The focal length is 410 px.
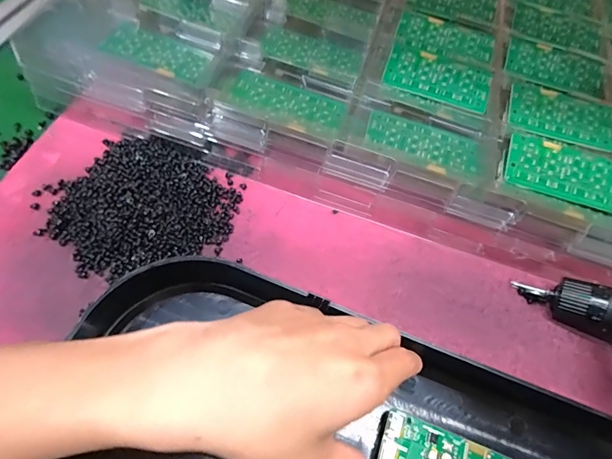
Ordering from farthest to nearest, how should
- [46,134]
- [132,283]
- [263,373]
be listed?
[46,134]
[132,283]
[263,373]

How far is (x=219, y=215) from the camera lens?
0.331 m

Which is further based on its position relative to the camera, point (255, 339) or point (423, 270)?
point (423, 270)

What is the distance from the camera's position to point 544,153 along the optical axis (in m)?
0.340

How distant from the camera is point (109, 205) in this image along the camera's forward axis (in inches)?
12.13

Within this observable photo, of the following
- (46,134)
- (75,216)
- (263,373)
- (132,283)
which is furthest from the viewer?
(46,134)

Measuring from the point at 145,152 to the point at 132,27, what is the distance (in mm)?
116

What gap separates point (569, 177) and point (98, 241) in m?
0.368

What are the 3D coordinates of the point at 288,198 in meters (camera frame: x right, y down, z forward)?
(-0.015, -0.026, 0.352)

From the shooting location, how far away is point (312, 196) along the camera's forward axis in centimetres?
35.5

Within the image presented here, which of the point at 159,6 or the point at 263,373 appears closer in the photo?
the point at 263,373

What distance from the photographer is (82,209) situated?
0.312m

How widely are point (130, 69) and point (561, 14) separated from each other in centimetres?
44.5

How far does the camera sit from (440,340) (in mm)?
311

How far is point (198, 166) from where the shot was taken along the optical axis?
35.0cm

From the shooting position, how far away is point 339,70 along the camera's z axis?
1.223 ft

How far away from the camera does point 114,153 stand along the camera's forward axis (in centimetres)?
33.7

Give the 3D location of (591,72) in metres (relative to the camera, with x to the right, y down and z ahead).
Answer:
(0.280, -0.154, 0.407)

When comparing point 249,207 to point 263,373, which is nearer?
point 263,373

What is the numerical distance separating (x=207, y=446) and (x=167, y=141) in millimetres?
262

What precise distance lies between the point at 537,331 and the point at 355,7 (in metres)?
0.349

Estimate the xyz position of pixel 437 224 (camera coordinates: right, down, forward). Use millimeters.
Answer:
(110, -4, 347)

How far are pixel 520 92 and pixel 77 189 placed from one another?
38.7 cm
